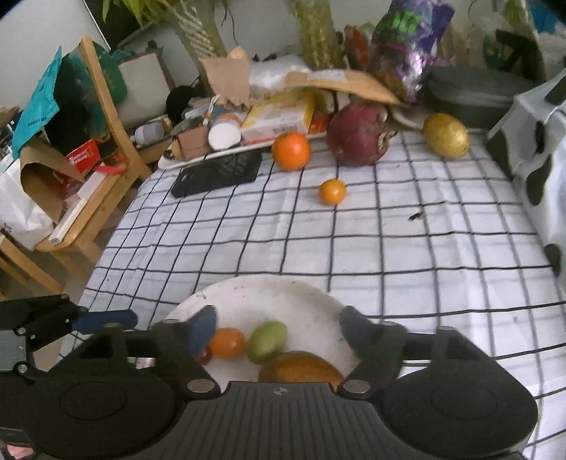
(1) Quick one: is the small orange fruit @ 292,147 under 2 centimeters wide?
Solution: no
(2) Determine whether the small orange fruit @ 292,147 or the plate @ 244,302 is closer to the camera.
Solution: Pretty sure it's the plate.
